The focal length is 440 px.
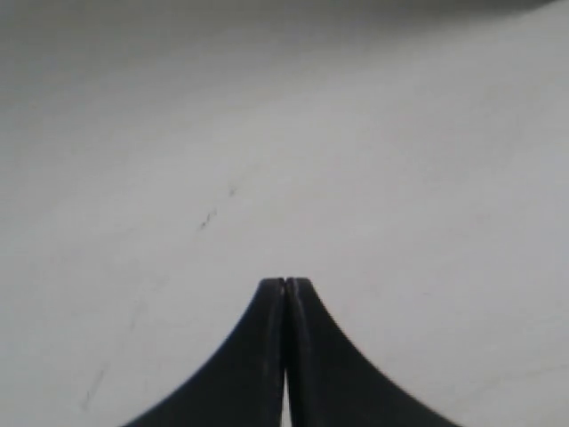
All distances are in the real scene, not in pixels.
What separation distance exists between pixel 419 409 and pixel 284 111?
274 millimetres

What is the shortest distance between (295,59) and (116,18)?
0.161 m

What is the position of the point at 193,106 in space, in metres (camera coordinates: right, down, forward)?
(-0.068, -0.066, 0.333)

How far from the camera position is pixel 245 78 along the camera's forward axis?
0.334 metres

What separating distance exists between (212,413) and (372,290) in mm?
220

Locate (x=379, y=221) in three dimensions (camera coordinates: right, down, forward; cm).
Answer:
(6.2, 1.8, 28.3)

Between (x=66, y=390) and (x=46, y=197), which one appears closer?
(x=66, y=390)

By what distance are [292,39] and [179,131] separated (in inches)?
4.42

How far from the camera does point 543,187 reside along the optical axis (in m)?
0.275

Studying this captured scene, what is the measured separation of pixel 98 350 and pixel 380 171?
21.7 cm

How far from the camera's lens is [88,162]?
0.330 m

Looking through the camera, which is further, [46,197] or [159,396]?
[46,197]

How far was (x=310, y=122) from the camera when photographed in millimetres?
314

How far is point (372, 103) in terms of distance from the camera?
0.312 meters

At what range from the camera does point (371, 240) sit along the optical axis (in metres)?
0.279

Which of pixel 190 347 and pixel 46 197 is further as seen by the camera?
pixel 46 197

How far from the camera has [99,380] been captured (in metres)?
0.277

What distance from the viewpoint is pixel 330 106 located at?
31.6 cm

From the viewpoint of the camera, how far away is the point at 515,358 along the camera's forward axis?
0.809ft

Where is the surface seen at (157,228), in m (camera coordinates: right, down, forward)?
(-0.087, 0.024, 0.304)

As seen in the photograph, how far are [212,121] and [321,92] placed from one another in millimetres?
83
